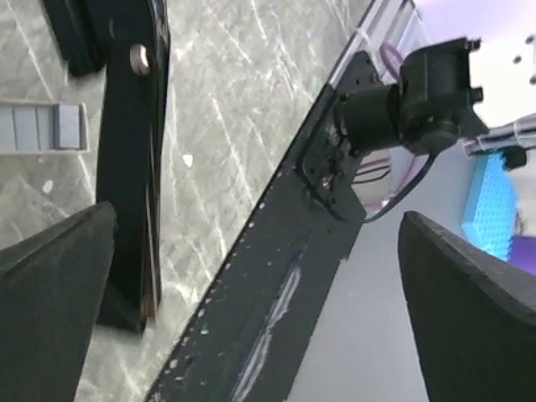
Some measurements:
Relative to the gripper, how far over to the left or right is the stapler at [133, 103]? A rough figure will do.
Left by 4 cm

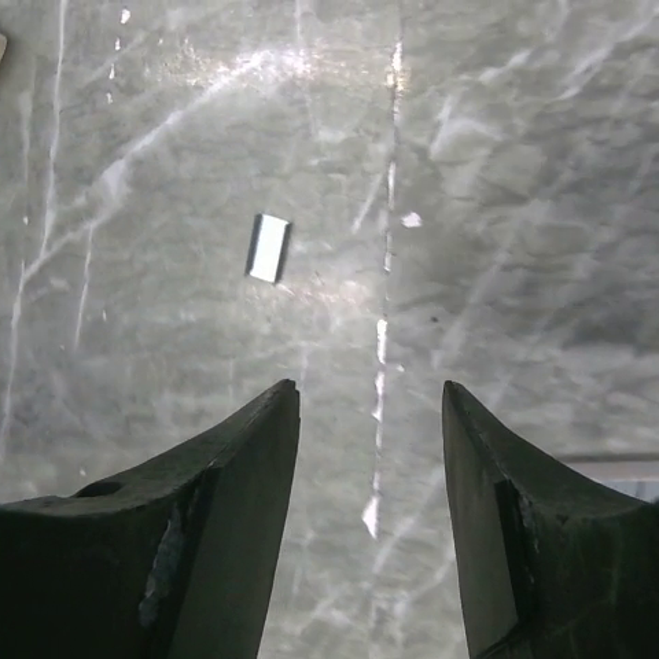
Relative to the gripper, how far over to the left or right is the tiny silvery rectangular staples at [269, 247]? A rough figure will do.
Left by 4 cm

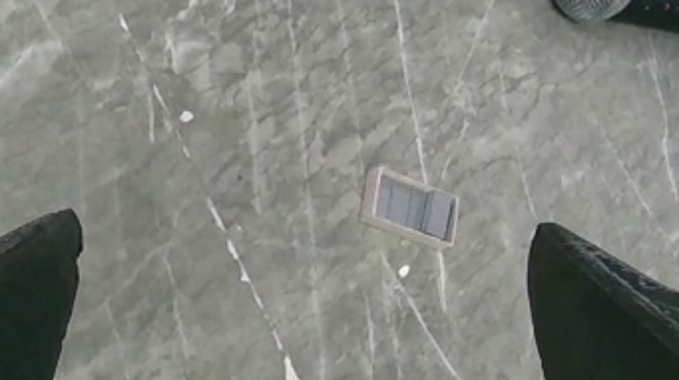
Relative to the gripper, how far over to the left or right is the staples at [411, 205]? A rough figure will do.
Right by 5 cm

